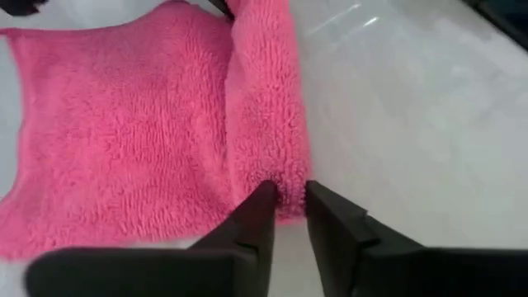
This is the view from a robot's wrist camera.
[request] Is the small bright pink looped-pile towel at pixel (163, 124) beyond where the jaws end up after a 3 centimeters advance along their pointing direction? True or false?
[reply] True.
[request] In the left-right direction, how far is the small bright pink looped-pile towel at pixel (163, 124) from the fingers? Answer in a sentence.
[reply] Compared with the fingertips, the small bright pink looped-pile towel at pixel (163, 124) sits off to the side by 0.069 meters to the left.
